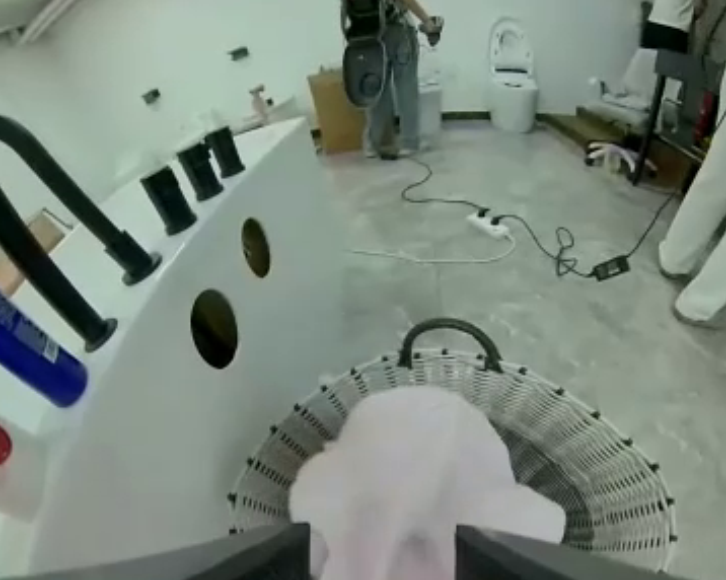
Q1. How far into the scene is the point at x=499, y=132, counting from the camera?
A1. 276 cm.

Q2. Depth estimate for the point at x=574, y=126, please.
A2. 250 cm.

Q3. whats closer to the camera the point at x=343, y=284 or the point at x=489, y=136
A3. The point at x=343, y=284.

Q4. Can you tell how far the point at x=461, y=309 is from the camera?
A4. 100 cm.

